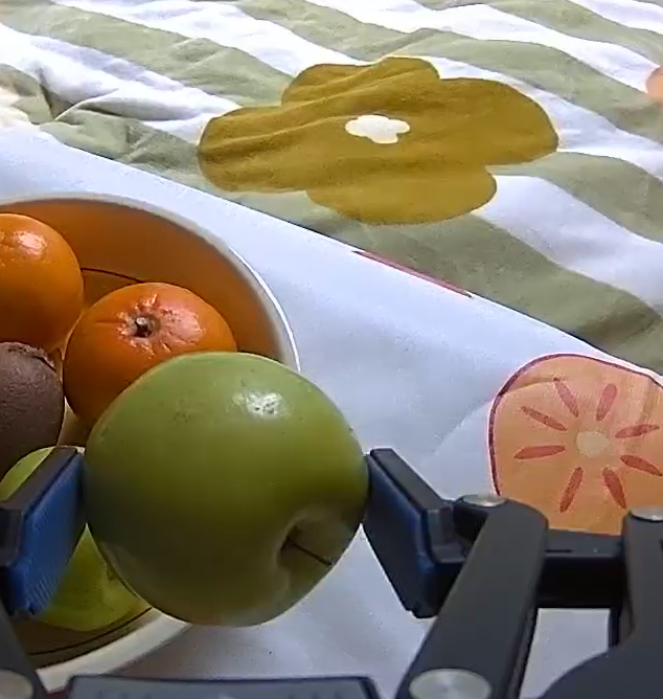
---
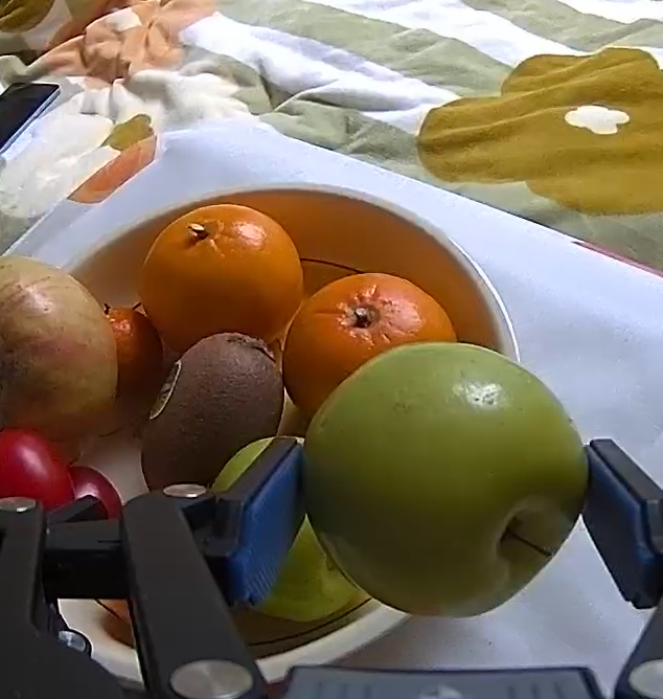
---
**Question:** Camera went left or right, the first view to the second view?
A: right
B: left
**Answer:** B

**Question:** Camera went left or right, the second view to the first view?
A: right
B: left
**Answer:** A

